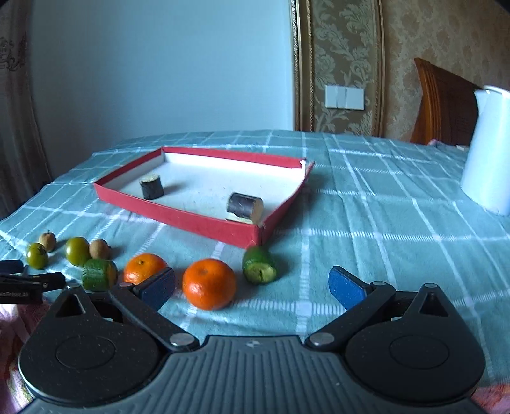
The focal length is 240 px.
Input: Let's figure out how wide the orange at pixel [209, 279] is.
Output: 0.043 m.
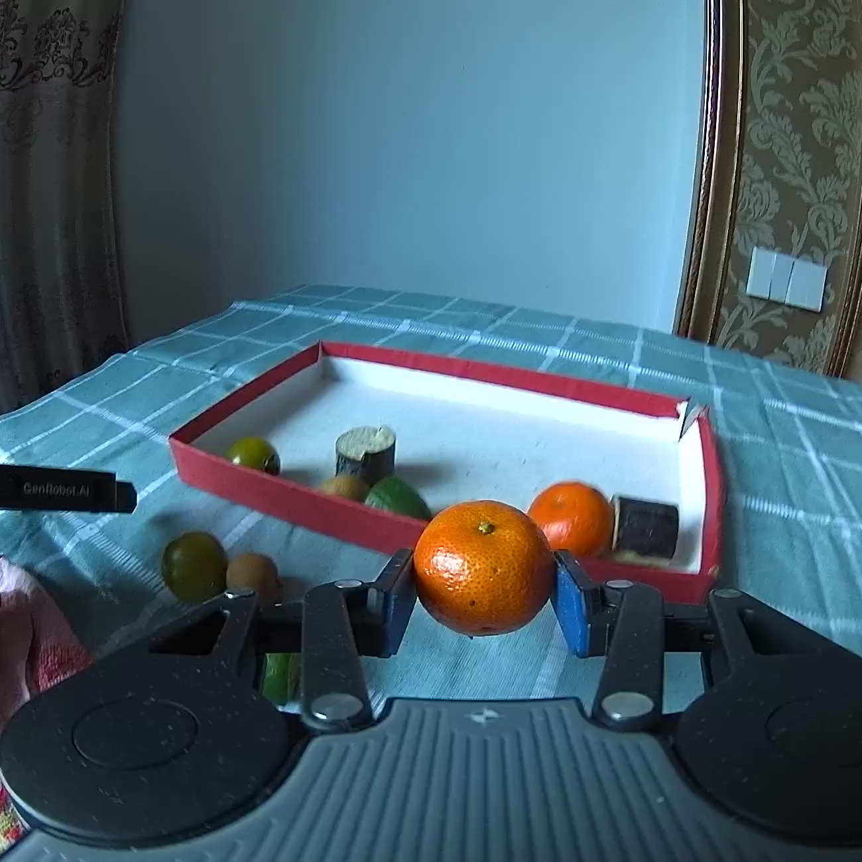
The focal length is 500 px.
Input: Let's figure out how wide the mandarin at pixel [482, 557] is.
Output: 0.034 m.
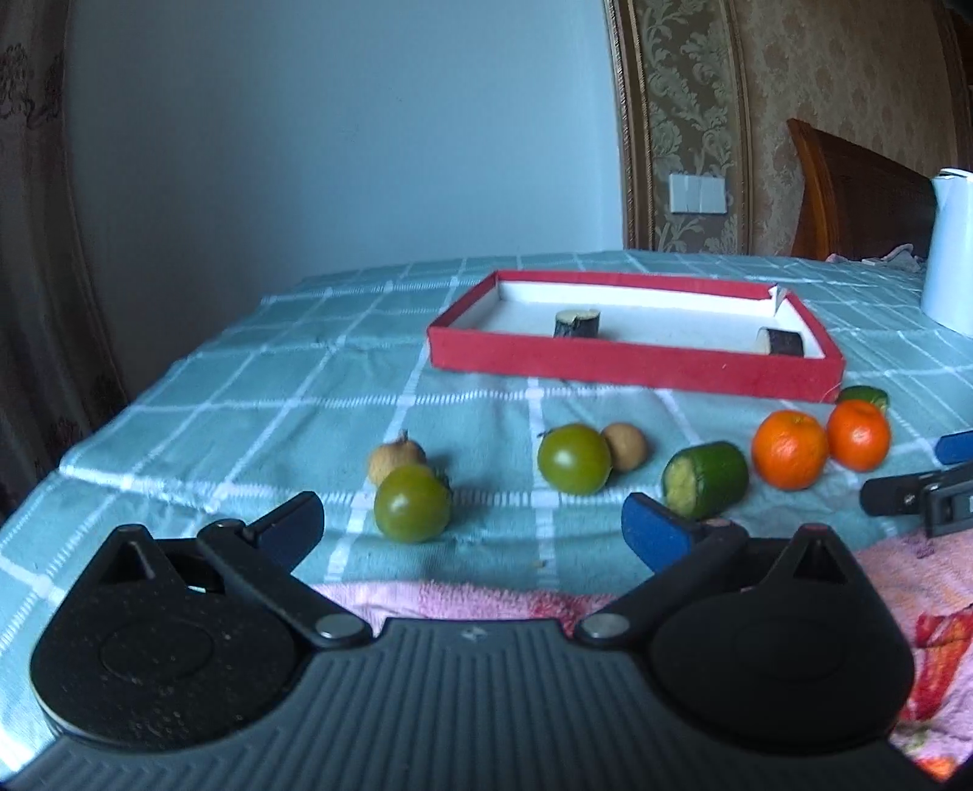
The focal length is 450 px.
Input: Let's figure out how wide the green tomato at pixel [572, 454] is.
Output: 0.035 m.
